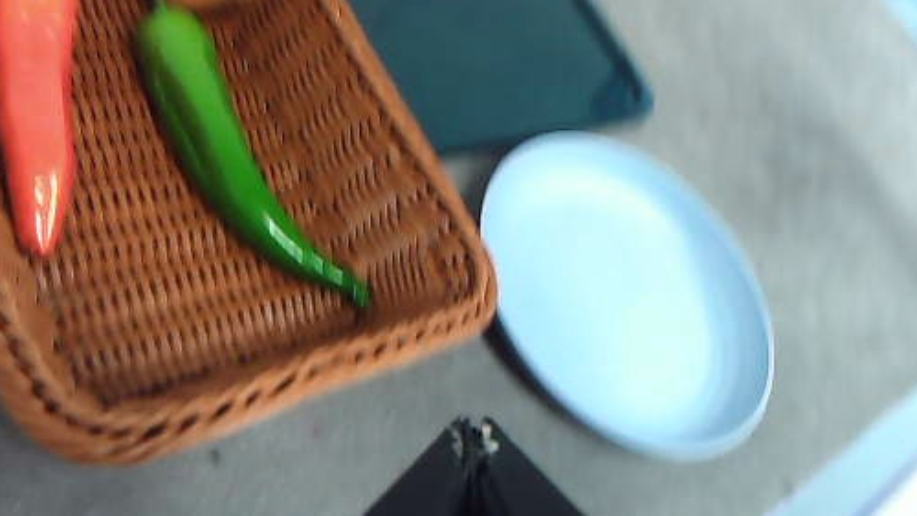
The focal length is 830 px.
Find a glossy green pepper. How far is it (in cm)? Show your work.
Location: (226, 149)
Edges: (145, 20), (309, 281)
Apparent span = sqrt((309 - 145)**2 + (281 - 20)**2) = 308 px
Actual span ~ 13.4 cm
Distance from the camera = focal length * actual span / apparent span = 830 * 13.4 / 308 = 36.1 cm
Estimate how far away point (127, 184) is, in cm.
35.5
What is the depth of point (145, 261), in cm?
34.2
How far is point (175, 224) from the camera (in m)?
0.358
